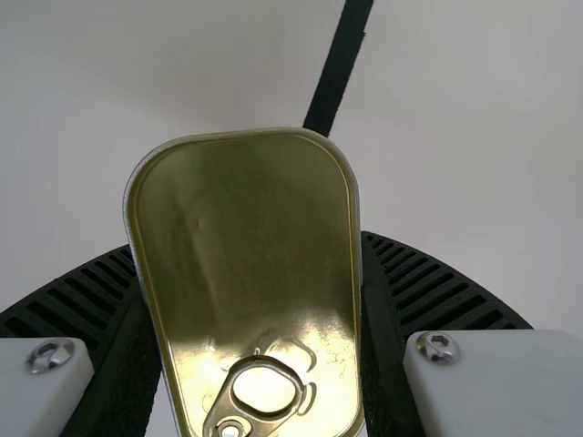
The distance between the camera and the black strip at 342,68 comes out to 23.9 cm.
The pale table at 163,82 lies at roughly 22.0 cm from the camera.
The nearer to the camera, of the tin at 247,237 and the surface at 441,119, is the tin at 247,237.
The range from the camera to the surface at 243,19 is 22.5 cm.
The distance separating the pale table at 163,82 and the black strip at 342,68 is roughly 11.6 cm.
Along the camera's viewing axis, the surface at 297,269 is 9.1 cm out.
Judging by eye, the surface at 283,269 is 9.1 cm from the camera.
